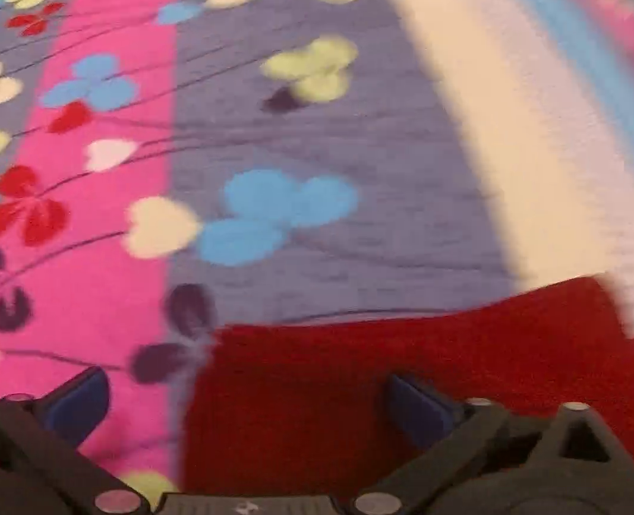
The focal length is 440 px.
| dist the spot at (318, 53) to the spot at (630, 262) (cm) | 27.3 |
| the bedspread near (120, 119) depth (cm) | 25.8 |
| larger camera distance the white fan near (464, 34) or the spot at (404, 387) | white fan not visible |
